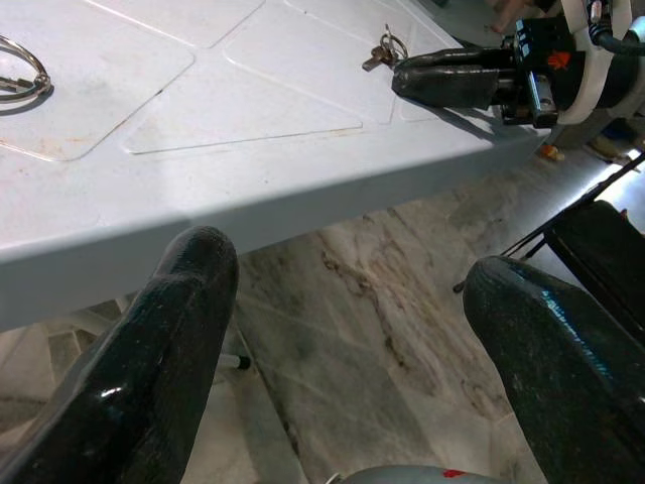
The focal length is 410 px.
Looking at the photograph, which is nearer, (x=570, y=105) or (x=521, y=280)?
(x=521, y=280)

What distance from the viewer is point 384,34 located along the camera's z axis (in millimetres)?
337

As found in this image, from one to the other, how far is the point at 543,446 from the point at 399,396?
0.977 m

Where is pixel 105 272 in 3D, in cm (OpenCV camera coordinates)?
(-7.9, 1.0, 14.2)

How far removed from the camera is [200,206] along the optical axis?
152 mm

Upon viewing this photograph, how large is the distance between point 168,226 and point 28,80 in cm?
8.3

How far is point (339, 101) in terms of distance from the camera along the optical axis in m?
0.240

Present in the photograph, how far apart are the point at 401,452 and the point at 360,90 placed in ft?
2.837

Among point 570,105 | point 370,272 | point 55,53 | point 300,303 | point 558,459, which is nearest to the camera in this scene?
point 558,459

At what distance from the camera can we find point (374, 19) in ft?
1.157

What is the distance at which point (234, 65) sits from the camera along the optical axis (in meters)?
0.222

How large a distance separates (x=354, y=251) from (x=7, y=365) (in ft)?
2.732

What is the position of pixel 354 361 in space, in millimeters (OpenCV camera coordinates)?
(58, 281, 988)

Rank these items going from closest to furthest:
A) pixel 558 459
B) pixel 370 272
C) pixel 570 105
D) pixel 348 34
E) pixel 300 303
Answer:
pixel 558 459, pixel 570 105, pixel 348 34, pixel 300 303, pixel 370 272

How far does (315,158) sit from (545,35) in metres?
0.170

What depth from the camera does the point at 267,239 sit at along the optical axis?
191 mm

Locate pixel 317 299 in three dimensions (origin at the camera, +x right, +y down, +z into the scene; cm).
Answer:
(-3.2, 14.2, 105.1)

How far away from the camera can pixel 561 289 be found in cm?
7.3

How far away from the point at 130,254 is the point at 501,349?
0.122 meters

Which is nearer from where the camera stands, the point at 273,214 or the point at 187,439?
the point at 187,439

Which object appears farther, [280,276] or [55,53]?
[280,276]

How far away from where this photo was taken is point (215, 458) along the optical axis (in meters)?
0.767

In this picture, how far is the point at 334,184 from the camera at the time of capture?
19.5 centimetres
